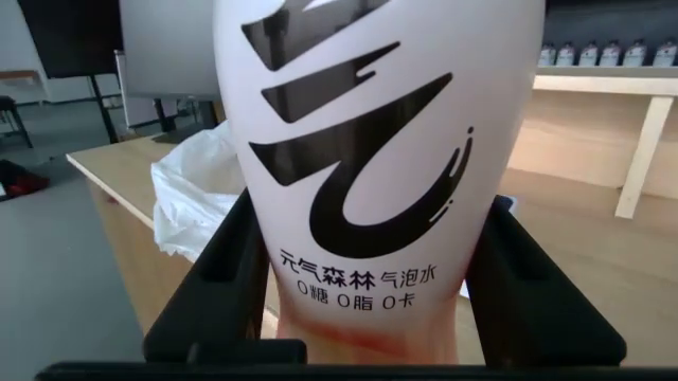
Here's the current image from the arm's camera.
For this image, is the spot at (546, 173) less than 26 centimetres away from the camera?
No.

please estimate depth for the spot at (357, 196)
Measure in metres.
0.068 metres.

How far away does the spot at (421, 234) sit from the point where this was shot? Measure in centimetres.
7.3 centimetres.

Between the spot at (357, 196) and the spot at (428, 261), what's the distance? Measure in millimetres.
24 millimetres.

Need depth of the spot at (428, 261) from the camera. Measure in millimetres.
78 millimetres.

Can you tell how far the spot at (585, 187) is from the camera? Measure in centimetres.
53.4 centimetres.

